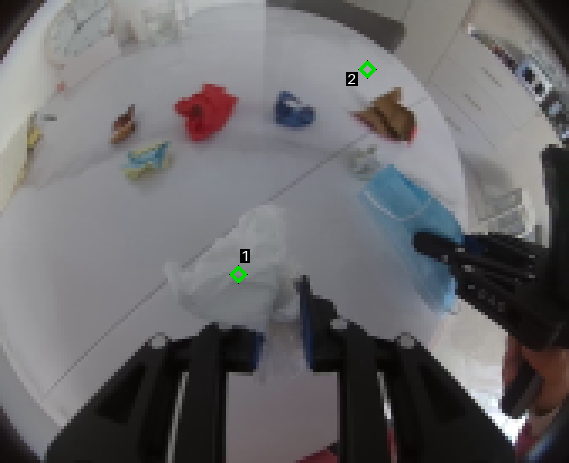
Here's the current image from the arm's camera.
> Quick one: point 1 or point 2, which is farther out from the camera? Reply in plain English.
Point 2, by depth.
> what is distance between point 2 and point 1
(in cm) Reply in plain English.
It comes to 47.7 centimetres.
